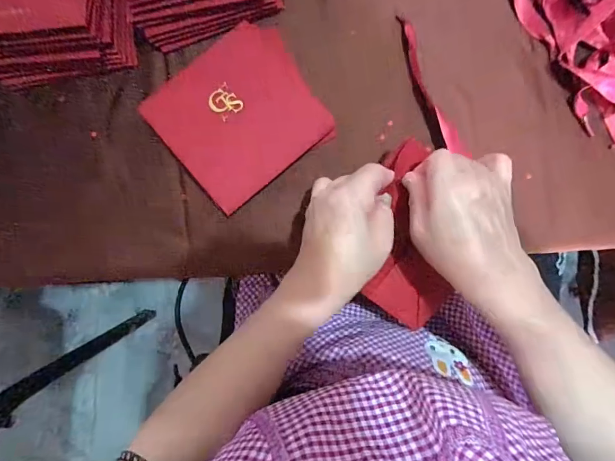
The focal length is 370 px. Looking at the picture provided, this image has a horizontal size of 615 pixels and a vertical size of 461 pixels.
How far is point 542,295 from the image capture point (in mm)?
275

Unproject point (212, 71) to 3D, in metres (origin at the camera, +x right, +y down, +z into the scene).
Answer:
(-0.095, -0.160, 0.370)

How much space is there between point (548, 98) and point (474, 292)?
0.778 ft

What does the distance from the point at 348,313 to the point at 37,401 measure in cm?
79.3

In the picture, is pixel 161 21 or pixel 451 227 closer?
pixel 451 227

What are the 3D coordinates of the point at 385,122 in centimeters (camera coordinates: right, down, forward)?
(8.1, -11.3, 38.5)

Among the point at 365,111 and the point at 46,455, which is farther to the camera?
the point at 46,455

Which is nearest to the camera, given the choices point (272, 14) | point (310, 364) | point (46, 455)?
point (310, 364)

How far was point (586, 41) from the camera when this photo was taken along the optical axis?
1.214ft

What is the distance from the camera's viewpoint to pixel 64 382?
82.2cm

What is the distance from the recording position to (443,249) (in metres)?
0.28

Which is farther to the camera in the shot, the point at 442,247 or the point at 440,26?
the point at 440,26

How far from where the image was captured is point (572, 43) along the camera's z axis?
1.223ft

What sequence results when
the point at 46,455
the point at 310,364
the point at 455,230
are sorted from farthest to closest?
1. the point at 46,455
2. the point at 310,364
3. the point at 455,230

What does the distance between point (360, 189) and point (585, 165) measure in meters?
0.26

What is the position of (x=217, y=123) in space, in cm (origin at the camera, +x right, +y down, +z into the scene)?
(-8.8, -10.5, 36.1)

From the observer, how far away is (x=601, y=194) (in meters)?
0.36

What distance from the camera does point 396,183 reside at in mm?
332

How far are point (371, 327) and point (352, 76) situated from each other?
0.878 feet

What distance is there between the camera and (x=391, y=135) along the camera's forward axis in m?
0.38

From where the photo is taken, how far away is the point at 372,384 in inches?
10.52

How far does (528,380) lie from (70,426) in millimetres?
980

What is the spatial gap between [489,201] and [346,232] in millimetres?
107
